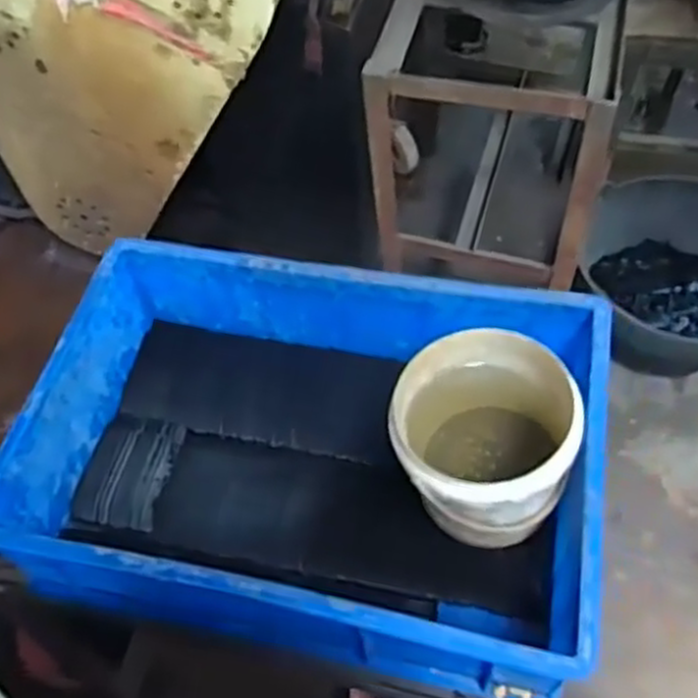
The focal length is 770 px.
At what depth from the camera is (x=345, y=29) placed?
117.5 centimetres

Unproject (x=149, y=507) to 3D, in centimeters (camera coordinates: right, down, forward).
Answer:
(-20.3, 16.1, 78.1)

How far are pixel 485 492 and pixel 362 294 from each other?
0.837ft

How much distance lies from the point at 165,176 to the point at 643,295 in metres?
0.985

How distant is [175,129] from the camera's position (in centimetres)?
125.7

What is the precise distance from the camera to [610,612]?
53.43 inches

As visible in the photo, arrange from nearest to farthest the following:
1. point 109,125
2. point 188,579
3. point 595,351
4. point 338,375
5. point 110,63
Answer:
1. point 188,579
2. point 595,351
3. point 338,375
4. point 110,63
5. point 109,125

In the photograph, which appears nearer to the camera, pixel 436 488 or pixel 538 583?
pixel 436 488

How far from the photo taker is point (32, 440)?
702 millimetres

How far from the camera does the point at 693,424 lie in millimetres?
1511

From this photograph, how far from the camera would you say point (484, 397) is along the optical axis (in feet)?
2.383

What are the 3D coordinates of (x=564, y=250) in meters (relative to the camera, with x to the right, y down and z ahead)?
(0.381, -0.173, 1.364)

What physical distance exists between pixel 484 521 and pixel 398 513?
10.7 centimetres

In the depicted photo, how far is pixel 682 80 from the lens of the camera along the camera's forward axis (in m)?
2.046

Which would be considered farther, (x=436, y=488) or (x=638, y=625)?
(x=638, y=625)

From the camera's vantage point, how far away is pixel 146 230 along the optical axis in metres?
1.494

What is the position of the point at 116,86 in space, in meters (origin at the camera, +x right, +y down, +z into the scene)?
(-0.368, -0.414, 1.203)

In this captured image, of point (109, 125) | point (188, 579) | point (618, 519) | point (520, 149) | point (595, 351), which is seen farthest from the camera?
point (520, 149)

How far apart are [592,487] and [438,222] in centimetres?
130.9

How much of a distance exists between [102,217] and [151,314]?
0.707 metres

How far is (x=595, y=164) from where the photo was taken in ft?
3.940

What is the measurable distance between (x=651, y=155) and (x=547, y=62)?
0.514 m

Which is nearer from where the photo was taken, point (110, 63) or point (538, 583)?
point (538, 583)
